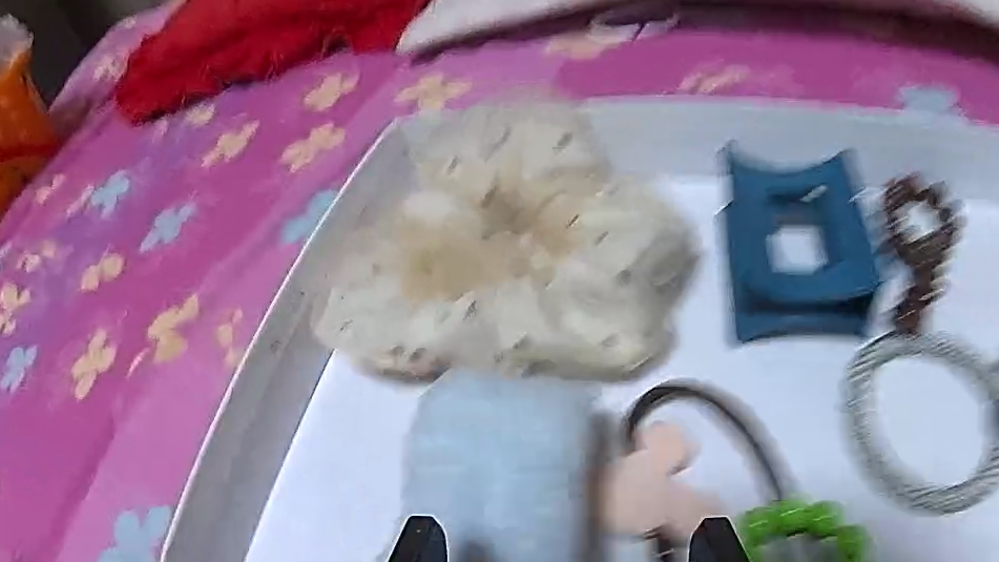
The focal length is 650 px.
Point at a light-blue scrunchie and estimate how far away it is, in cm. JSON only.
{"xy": [498, 497], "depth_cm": 13.9}
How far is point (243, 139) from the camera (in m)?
0.357
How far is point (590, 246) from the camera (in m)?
0.191
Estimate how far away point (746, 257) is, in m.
0.178
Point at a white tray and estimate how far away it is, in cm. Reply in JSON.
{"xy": [215, 497], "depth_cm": 18.0}
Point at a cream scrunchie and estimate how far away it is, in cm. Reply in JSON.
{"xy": [508, 256], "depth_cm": 20.0}
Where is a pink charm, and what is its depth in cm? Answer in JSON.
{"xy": [658, 476], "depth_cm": 17.1}
